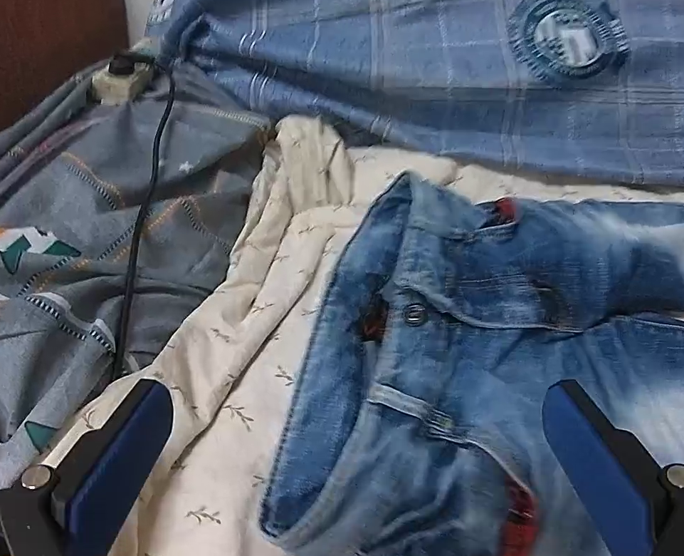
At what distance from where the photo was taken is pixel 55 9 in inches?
22.79

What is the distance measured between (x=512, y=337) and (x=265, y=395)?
174 mm

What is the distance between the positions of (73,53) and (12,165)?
54.8cm

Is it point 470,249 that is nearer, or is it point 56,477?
point 56,477

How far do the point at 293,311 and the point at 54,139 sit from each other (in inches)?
11.87

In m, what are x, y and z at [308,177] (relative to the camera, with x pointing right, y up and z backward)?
(-0.036, 0.107, -0.460)

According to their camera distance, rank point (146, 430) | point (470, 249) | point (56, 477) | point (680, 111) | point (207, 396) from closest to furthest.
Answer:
point (56, 477) → point (146, 430) → point (207, 396) → point (470, 249) → point (680, 111)

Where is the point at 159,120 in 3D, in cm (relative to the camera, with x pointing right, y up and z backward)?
(-20.7, 17.5, -44.1)

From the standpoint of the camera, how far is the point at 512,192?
1.480ft

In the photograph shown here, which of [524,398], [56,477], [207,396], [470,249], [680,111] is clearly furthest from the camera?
[680,111]

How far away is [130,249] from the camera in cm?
31.9

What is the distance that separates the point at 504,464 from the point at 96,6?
3.367 ft

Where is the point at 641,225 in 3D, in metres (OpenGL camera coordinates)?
(0.271, 0.045, -0.326)

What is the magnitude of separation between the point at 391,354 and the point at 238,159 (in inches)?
11.91

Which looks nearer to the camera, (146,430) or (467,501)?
(146,430)

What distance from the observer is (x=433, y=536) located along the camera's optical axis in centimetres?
19.1

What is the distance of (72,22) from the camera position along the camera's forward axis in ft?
2.09

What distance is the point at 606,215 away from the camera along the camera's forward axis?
0.34 meters

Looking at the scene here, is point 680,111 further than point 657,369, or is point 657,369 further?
point 680,111

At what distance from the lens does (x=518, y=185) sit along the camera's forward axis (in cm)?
45.4

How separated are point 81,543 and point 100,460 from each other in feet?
0.06

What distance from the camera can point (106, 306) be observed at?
0.931 ft

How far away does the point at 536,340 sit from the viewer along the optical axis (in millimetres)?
286
